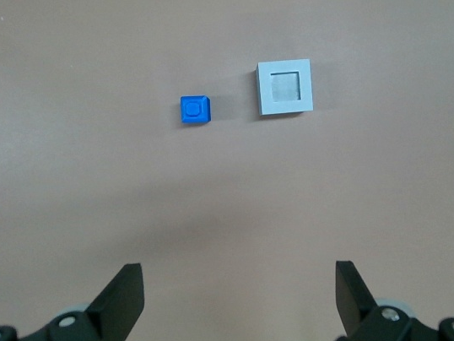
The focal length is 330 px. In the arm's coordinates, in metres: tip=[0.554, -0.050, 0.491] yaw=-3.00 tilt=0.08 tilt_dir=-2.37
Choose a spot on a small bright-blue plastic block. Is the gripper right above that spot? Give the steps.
Small bright-blue plastic block: at (194, 107)
Going straight down, the gripper lands at: (244, 154)
Gap right in the image: about -0.084 m
Gap up in the image: about 0.093 m
Image right, in the arm's axes = (cos(yaw), sin(yaw)) = (cos(-3.00), sin(-3.00)) = (-0.990, -0.141)
Image up, in the arm's axes = (-sin(yaw), cos(yaw)) = (0.141, -0.990)
Move = gap right * image right + gap up * image up = -0.084 * (-0.990, -0.141) + 0.093 * (0.141, -0.990) = (0.096, -0.080) m
Target = tip + move = (0.554, -0.050) + (0.096, -0.080) = (0.650, -0.130) m
Length of the move = sqrt(0.096^2 + (-0.080)^2) = 0.125 m
Lined up (within 0.02 m)? 0.125 >= 0.02, so no
